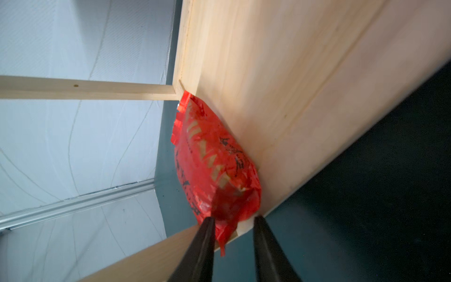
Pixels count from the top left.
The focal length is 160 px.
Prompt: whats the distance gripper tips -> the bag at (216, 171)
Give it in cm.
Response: 3.5 cm

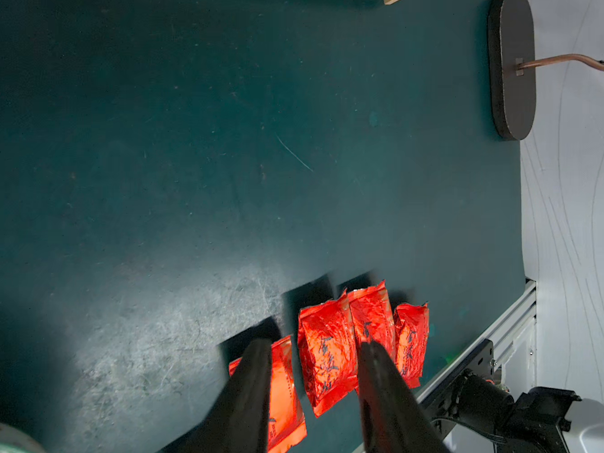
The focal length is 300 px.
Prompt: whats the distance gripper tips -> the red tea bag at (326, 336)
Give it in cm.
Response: 18.4 cm

